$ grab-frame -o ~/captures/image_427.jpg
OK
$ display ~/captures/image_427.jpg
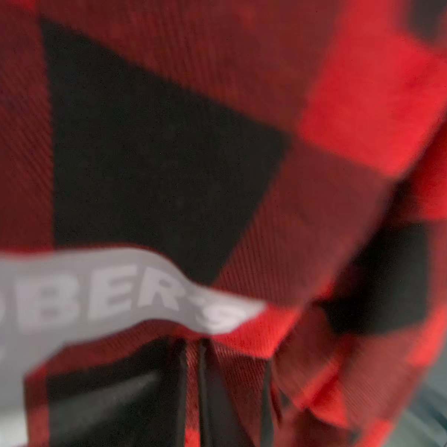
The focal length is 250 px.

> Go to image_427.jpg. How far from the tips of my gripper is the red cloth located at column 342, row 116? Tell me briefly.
About 90 mm.
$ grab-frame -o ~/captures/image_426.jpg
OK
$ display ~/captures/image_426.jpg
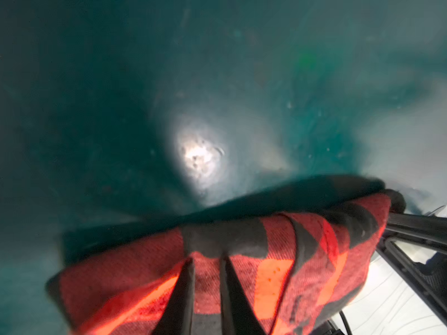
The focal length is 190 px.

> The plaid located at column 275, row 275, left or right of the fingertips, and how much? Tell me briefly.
For the plaid located at column 275, row 275: 38 mm right.
